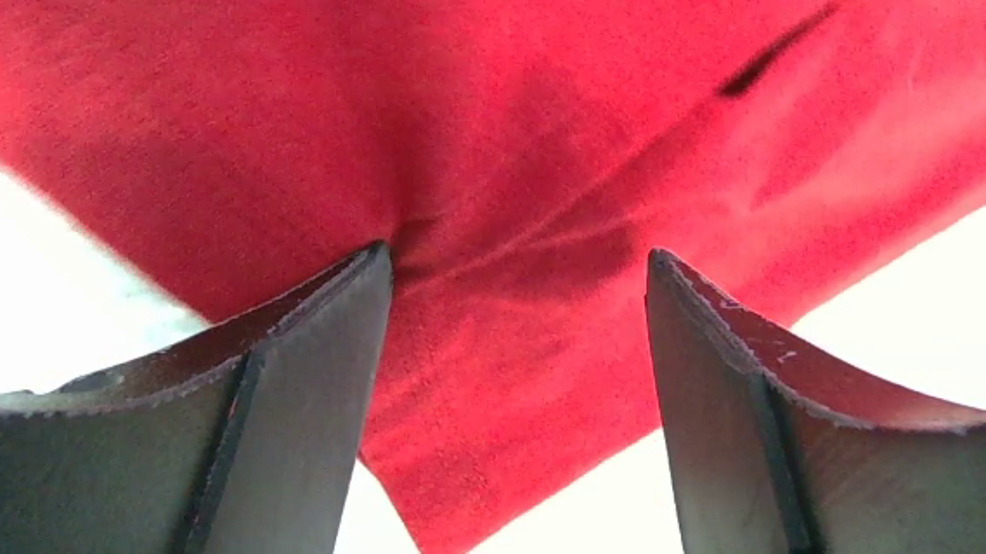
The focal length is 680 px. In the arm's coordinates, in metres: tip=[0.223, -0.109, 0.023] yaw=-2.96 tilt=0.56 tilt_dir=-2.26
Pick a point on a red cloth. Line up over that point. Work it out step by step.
Red cloth: pixel (317, 11)
Going straight down, the gripper lands at: (502, 246)
Gap right in the image ≈ -0.030 m
Gap up in the image ≈ 0.055 m
Image right, in the arm's axes = (cos(yaw), sin(yaw)) = (cos(-2.96), sin(-2.96)) = (-0.984, -0.181)
Image up, in the arm's axes = (-sin(yaw), cos(yaw)) = (0.181, -0.984)
Move = gap right × image right + gap up × image up = -0.030 × (-0.984, -0.181) + 0.055 × (0.181, -0.984) = (0.039, -0.049) m
Target = tip + move = (0.223, -0.109) + (0.039, -0.049) = (0.262, -0.158) m
Distance to move = √(0.039² + (-0.049)²) = 0.063 m
Lined up before the move (within 0.02 m)? 0.063 ≥ 0.02, so no
